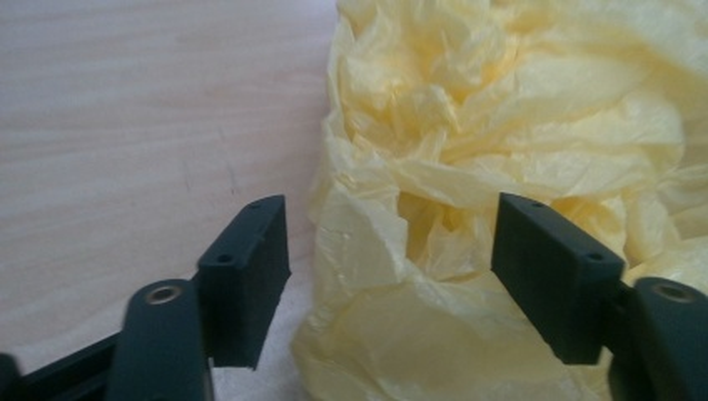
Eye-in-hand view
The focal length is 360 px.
[request] Give me the depth of the point at (311, 81).
[A] 8.9 in [B] 15.0 in [C] 25.4 in
[reply] A
[request] Give me the depth of the point at (598, 201).
[A] 8.5 in [B] 3.2 in [C] 5.2 in [D] 13.8 in
[reply] C
[request] Give me the depth of the point at (124, 271).
[A] 1.5 in [B] 2.4 in [C] 6.0 in [D] 3.8 in
[reply] C
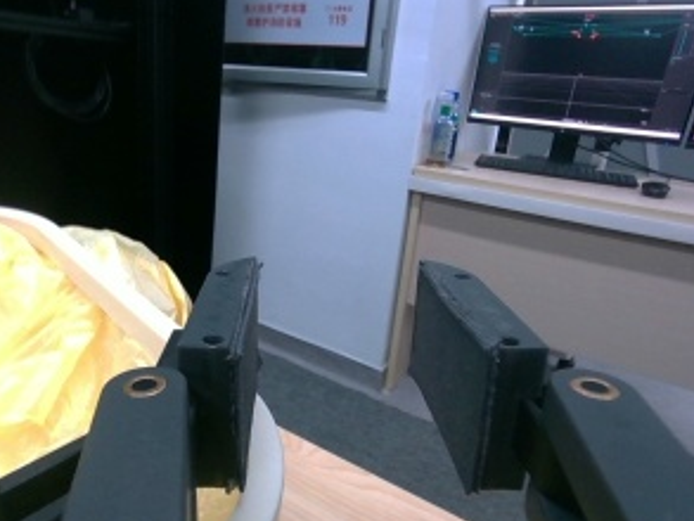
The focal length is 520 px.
[request] Give me the depth of the point at (268, 332).
[A] 217.7 in [B] 72.0 in [C] 104.1 in [D] 150.6 in
[reply] B
[request] Give me the depth of the bench at (361, 507).
[A] 9.5 in [B] 18.2 in
[reply] B
[request] Give me the depth of the point at (245, 98).
[A] 15.9 in [B] 64.5 in [C] 129.7 in [D] 32.1 in
[reply] B
